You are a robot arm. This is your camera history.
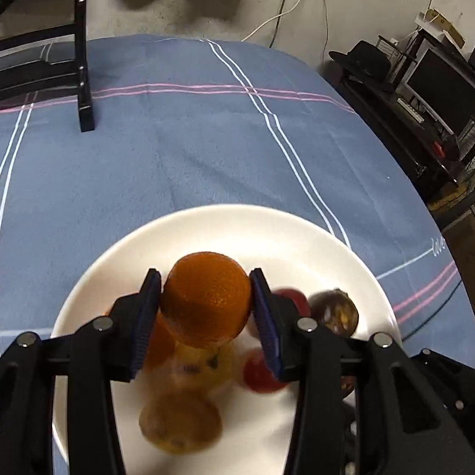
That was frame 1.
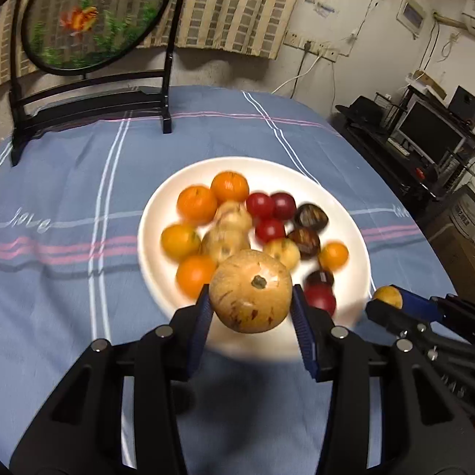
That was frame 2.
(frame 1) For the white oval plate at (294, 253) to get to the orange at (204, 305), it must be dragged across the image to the left.
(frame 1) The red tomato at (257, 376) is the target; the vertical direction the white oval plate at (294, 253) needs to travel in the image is down.
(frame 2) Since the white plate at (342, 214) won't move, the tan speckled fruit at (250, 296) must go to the right in the image to meet it.
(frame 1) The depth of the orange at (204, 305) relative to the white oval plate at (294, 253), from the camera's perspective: closer.
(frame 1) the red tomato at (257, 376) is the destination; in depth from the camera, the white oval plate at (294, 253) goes closer
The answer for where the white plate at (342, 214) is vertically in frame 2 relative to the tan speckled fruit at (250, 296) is up.
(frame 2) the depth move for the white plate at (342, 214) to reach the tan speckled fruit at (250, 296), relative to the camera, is closer
